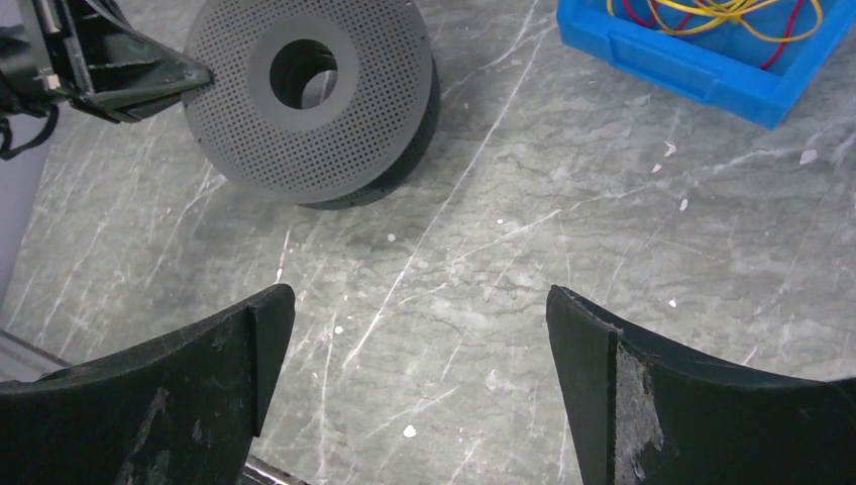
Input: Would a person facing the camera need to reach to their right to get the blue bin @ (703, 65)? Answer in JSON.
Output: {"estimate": "no"}
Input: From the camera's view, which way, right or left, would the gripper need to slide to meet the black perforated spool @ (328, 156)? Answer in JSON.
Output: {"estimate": "left"}
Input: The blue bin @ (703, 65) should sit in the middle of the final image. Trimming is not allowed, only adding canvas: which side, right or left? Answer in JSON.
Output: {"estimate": "right"}
